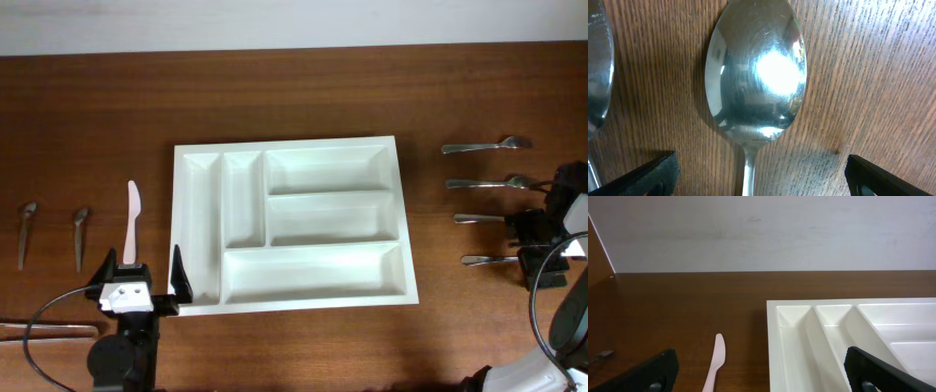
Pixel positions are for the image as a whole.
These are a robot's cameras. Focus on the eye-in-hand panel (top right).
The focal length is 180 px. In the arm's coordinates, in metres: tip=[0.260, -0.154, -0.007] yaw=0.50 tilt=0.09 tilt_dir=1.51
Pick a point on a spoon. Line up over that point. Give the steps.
Spoon: at (756, 81)
Going straight down, the gripper lands at: (759, 156)
Offset right in the picture ≈ -0.002 m
Offset up in the picture ≈ 0.047 m
Picture right, in the arm's axes = (cos(yaw), sin(yaw)) = (cos(0.50), sin(0.50)) = (0.878, 0.479)
Picture up, in the arm's axes = (-sin(yaw), cos(yaw)) = (-0.479, 0.878)
Move = offset right × picture right + offset up × picture up = -0.002 × (0.878, 0.479) + 0.047 × (-0.479, 0.878) = (-0.024, 0.040) m
Goal = tip + move = (0.260, -0.154) + (-0.024, 0.040) = (0.236, -0.114) m
Distance to move = √((-0.024)² + 0.040²) = 0.047 m
Already lined up (within 0.02 m)? 0.047 ≥ 0.02, so no
